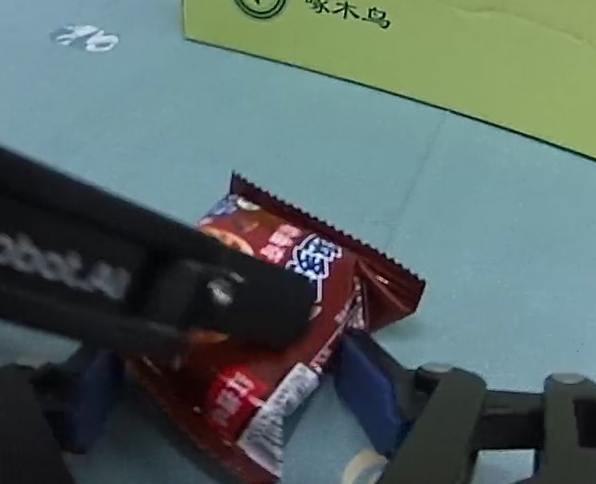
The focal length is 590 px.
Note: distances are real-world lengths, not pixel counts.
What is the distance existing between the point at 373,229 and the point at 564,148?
12.6 centimetres

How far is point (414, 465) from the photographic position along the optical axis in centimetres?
7.1

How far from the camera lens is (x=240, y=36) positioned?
0.32 m

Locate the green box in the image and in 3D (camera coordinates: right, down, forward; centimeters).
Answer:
(448, 36), at (7.4, -9.6, 26.9)

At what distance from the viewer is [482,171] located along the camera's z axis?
10.07 inches

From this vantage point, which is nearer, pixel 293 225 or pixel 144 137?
pixel 293 225

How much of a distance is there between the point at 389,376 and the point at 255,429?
0.04 m

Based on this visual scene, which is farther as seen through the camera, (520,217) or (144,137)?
(144,137)

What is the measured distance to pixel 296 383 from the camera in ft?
0.45

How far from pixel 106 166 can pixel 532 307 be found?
0.575 ft

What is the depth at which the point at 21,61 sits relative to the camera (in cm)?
31.5

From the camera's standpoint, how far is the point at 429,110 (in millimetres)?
294

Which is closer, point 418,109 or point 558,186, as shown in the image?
point 558,186

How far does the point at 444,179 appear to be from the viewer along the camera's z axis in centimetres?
25.0

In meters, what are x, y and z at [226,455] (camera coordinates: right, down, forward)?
(-0.016, 0.051, 0.135)

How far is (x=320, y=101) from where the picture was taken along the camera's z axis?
0.29 m

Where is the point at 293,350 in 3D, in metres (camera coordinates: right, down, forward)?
(-0.001, 0.025, 0.140)

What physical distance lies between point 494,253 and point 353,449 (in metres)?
0.10
